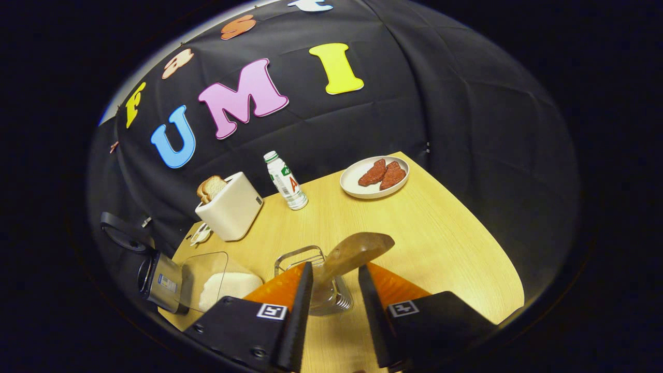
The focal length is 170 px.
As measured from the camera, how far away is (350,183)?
1.575ft

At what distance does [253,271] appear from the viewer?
31.3cm

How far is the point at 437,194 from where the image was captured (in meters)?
0.311

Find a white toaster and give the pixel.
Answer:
(231, 207)

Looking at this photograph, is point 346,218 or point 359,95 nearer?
point 346,218

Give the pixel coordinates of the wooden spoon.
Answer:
(357, 251)

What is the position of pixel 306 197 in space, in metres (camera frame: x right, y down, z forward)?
(-0.074, 0.023, 0.492)

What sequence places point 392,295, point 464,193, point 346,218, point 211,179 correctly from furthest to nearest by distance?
point 464,193 → point 211,179 → point 346,218 → point 392,295

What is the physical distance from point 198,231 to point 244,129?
58.0cm

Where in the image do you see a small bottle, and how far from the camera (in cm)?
(286, 180), 43.0 cm

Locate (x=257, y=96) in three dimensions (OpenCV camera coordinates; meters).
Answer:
(-0.288, -0.419, 0.507)

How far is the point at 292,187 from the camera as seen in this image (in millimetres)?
445

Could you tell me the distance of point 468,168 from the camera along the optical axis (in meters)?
0.538

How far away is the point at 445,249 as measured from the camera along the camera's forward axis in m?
0.202

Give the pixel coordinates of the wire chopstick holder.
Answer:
(290, 258)

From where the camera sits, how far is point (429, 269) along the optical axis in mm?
188

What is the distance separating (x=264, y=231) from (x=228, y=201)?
0.152 m

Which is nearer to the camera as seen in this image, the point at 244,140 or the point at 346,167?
the point at 244,140

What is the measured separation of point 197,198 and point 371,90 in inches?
40.67

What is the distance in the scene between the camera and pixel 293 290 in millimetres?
89

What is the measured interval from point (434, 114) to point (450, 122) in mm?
85
